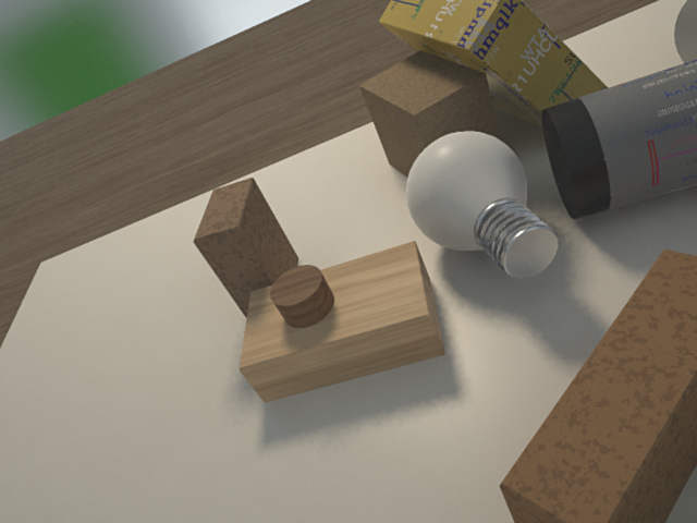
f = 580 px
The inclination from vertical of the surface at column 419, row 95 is 90°.
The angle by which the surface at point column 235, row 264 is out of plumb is 0°.
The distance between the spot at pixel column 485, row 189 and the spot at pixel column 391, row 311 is 3 inches.
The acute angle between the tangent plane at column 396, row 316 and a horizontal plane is 1°.
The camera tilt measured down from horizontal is 37°.
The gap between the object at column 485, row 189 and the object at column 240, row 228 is 3 inches.
